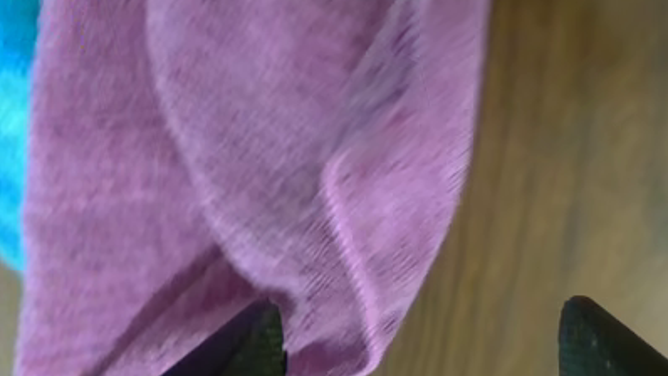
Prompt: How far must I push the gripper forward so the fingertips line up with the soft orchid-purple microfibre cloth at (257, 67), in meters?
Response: Approx. 0.093 m.

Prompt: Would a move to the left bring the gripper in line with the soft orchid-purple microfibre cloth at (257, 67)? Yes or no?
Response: yes

